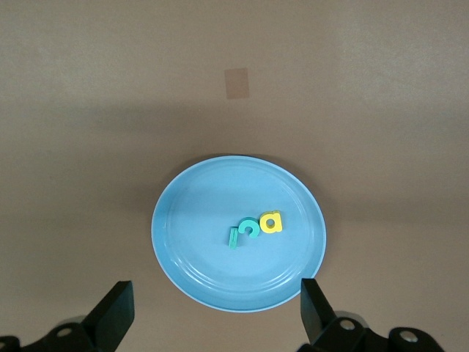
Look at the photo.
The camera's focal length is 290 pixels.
How much distance separates the camera from the yellow letter @ (x=269, y=215)?
=> 0.324 m
I'd like to know the width of the blue plate @ (x=254, y=276).
=> 0.197 m
Can I get the width of the yellow letter @ (x=269, y=215)?
=> 0.024 m
